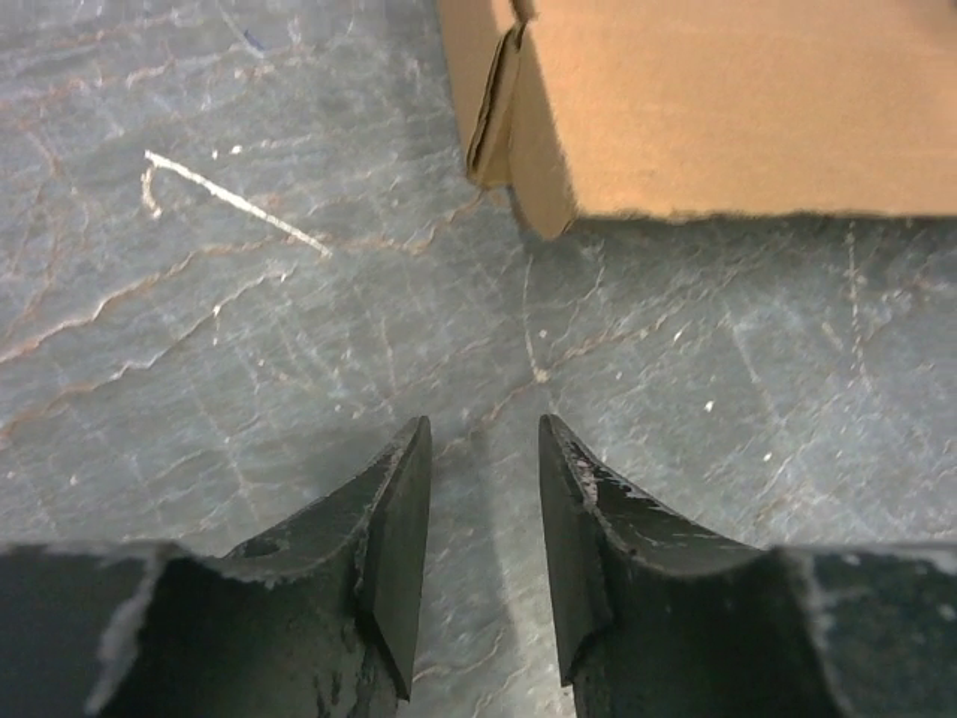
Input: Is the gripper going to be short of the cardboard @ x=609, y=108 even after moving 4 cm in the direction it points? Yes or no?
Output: yes
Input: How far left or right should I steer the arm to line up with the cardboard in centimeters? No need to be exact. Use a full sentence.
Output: To be in line with the cardboard, the fingertips should slide 3 cm to the right.
